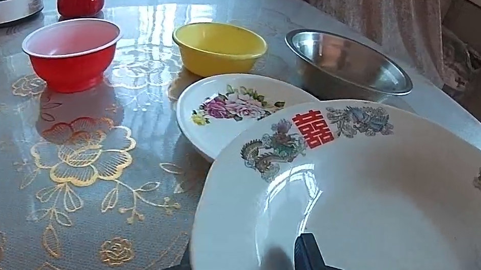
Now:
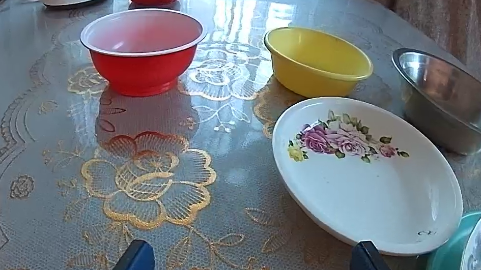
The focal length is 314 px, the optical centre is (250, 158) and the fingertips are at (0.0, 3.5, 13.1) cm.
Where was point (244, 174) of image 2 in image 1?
[158, 139]
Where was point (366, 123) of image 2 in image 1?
[261, 93]
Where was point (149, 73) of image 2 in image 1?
[78, 71]
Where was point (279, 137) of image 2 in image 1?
[183, 108]
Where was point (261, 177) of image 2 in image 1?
[172, 140]
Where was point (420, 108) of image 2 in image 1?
[314, 78]
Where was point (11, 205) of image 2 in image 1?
out of view
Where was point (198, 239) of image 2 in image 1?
[124, 188]
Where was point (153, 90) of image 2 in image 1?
[83, 86]
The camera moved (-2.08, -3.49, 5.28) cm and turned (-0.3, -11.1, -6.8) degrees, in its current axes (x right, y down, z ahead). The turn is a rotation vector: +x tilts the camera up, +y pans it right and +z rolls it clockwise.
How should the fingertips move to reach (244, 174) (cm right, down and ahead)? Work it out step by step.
In image 1: (158, 139)
Lens distortion: small
With the camera's turn undone = (158, 139) rotated by (0.3, 11.1, 6.8) degrees = (224, 131)
Parallax in y = 131 − 174 = -43 px
Pixels from centre = 131 − 158 = -27 px
Depth = (focal length × move down − pixels from centre × move ahead) / parallax = (314 × (-3.49) − (-27) × 5.28) / (-43) = (-1095.86 − (-142.56)) / (-43) = -953.3 / (-43) = 22.2 cm
Right of the camera = (x − centre x) × depth / focal length = (244 − 250) × 22.2 / 314 = -0.4 cm
Down from the camera = (y − centre y) × depth / focal length = (174 − 158) × 22.2 / 314 = 1.1 cm
Offset = (right, down, depth) − fingertips = (-0.4, 1.1, 22.2) − (0.0, 3.5, 13.1) = (-0.4, -2.4, 9.1) cm
Would the fingertips close on that exact spot? no
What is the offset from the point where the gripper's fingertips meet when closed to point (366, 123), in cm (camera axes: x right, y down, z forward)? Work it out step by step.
In image 1: (261, 93)
Lens distortion: too large to triangulate
Estimated depth ≈ 26.6 cm
Right of the camera ≈ 10.3 cm
Down from the camera ≈ -3.1 cm
Offset = (right, down, depth) − fingertips = (10.3, -3.1, 26.6) − (0.0, 3.5, 13.1) = (10.3, -6.6, 13.5) cm
Would the fingertips close on that exact spot? no
